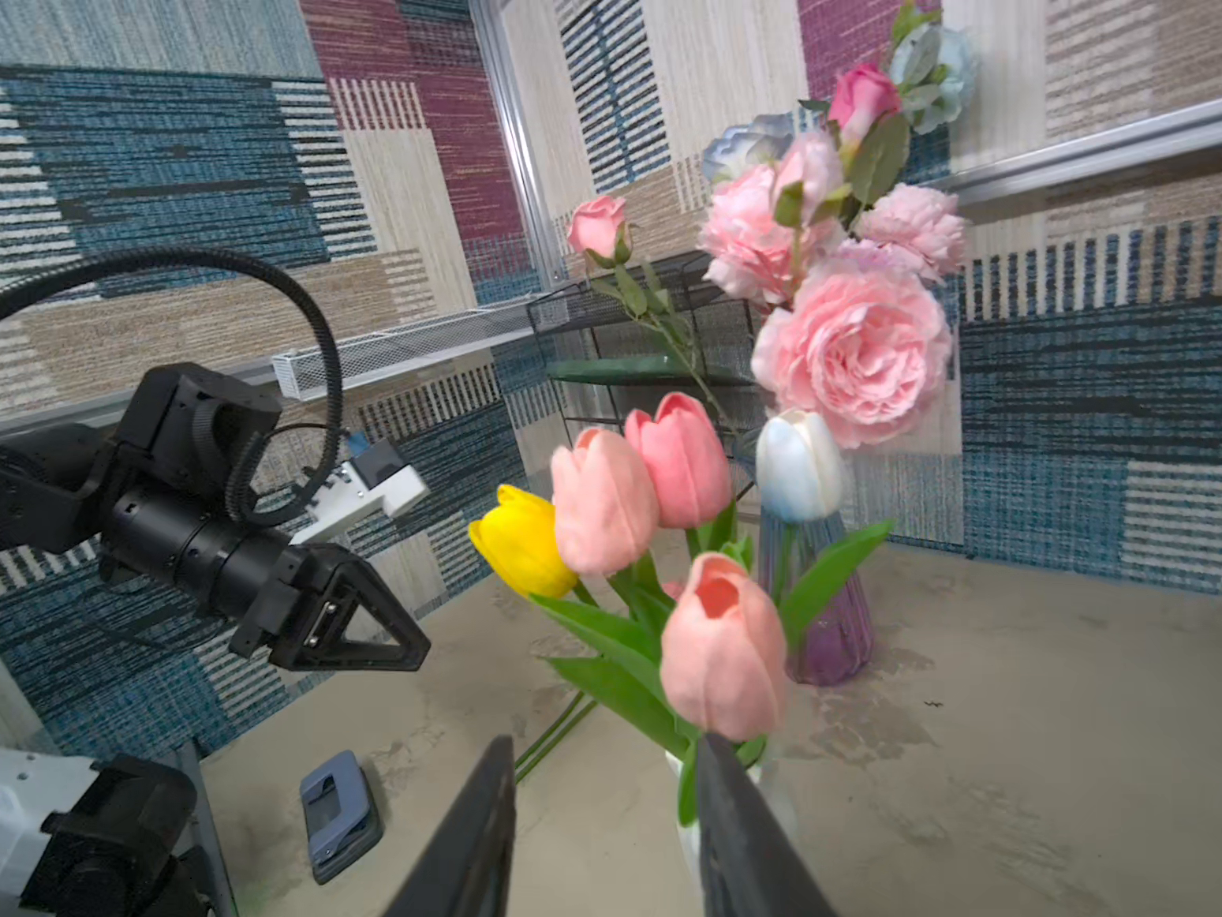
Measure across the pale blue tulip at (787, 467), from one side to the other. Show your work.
Actual span ≈ 3.3 cm
Edge pixels: (756, 474), (841, 457)
Span in pixels = √((841 - 756)² + (474 - 457)²) = 87 px
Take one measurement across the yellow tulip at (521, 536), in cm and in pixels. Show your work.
Actual span ≈ 3.9 cm
Edge pixels: (493, 508), (572, 587)
Span in pixels = √((572 - 493)² + (587 - 508)²) = 112 px
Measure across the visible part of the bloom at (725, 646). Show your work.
Actual span ≈ 3.0 cm
Edge pixels: (662, 642), (786, 651)
Span in pixels = √((786 - 662)² + (651 - 642)²) = 124 px
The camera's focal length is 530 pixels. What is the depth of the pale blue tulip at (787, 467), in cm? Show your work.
Depth = focal length · actual span / span in pixels = 530 · 3.3 / 87 = 20.1 cm
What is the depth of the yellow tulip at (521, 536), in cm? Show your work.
Depth = focal length · actual span / span in pixels = 530 · 3.9 / 112 = 18.5 cm
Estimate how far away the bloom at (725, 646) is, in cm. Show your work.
Depth = focal length · actual span / span in pixels = 530 · 3.0 / 124 = 12.8 cm
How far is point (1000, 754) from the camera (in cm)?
41.0
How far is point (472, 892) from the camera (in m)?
0.065
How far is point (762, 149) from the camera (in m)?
0.485
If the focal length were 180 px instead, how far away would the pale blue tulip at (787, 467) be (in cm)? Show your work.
Depth = focal length · actual span / span in pixels = 180 · 3.3 / 87 = 6.8 cm
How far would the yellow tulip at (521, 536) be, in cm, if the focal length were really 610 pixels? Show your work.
Depth = focal length · actual span / span in pixels = 610 · 3.9 / 112 = 21.2 cm
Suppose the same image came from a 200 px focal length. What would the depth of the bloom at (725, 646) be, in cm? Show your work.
Depth = focal length · actual span / span in pixels = 200 · 3.0 / 124 = 4.8 cm
